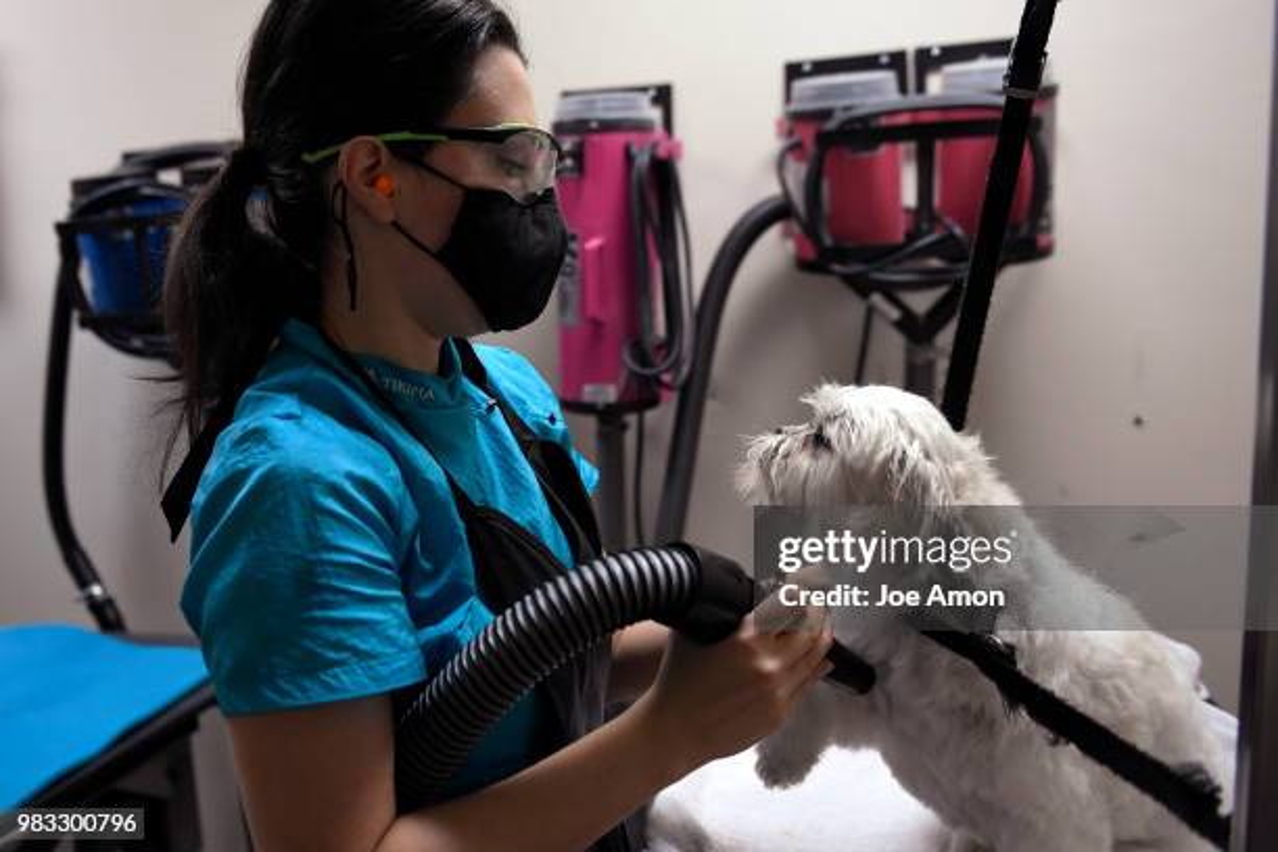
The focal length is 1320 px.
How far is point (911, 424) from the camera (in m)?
0.98
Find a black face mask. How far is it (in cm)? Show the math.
Location: (502, 251)
Opposite edges: (416, 161), (543, 310)
Span in pixels = sqrt((543 - 416)**2 + (310 - 161)**2) = 196 px
True span ~ 13.3 cm
Distance from the camera = focal length * true span / span in pixels = 1320 * 13.3 / 196 = 89.6 cm
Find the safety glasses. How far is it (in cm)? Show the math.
Location: (493, 161)
Opposite edges: (303, 155), (558, 163)
Span in pixels = sqrt((558 - 303)**2 + (163 - 155)**2) = 255 px
True span ~ 17.2 cm
Distance from the camera = focal length * true span / span in pixels = 1320 * 17.2 / 255 = 89.0 cm
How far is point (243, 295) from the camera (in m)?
0.88
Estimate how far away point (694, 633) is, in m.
0.83
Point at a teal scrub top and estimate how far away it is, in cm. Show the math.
Location: (362, 533)
Opposite edges: (282, 708), (445, 345)
Span in pixels = sqrt((445 - 282)**2 + (708 - 345)**2) = 398 px
True span ~ 23.7 cm
Distance from the camera = focal length * true span / span in pixels = 1320 * 23.7 / 398 = 78.6 cm
